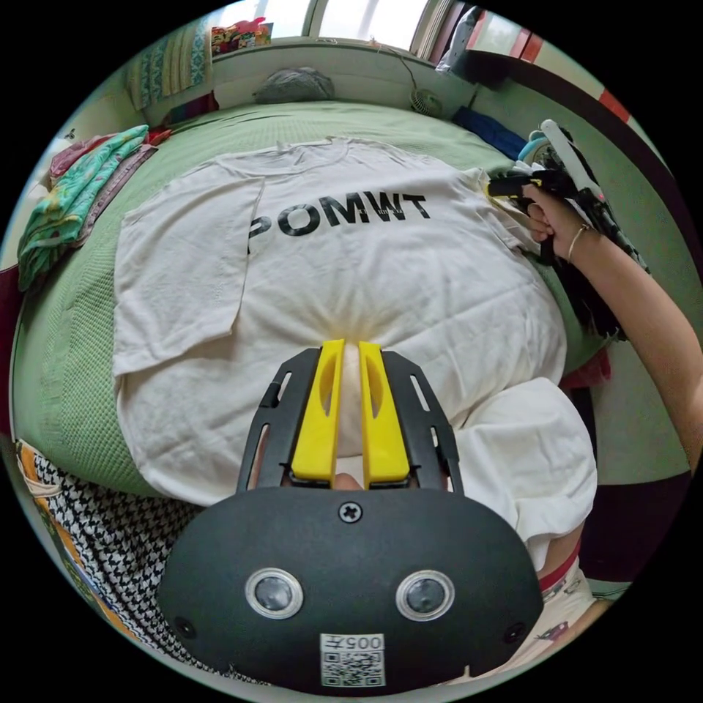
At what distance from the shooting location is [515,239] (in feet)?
0.755

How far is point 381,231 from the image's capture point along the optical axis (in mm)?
197

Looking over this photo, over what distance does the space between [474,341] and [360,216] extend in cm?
17.7

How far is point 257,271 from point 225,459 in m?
0.161

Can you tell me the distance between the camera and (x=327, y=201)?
185 mm

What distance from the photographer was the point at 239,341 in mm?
149

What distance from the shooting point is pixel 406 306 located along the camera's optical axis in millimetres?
174

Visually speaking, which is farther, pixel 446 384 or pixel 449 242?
pixel 449 242

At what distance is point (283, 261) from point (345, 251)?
0.058 metres

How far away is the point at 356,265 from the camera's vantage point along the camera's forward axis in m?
0.178

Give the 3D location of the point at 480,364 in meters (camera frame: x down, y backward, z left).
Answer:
(0.007, -0.176, -0.119)

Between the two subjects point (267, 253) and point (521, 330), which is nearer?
point (267, 253)

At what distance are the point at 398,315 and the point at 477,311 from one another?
0.090 metres

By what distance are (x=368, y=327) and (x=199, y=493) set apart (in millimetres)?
212

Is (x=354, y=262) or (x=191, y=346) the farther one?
(x=354, y=262)

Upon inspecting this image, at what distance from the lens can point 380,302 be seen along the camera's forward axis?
0.172 m

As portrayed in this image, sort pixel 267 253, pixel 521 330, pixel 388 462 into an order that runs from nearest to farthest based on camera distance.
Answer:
pixel 388 462
pixel 267 253
pixel 521 330

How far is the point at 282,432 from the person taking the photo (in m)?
0.073

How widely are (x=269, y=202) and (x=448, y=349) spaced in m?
0.243

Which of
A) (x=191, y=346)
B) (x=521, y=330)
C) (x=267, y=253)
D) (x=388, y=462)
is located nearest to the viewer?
(x=388, y=462)

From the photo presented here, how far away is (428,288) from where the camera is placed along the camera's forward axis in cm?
18.3

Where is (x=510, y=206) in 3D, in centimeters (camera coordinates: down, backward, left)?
(-29.1, -26.3, -30.1)

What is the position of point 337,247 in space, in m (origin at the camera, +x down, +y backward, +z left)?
(-0.105, -0.180, 0.017)
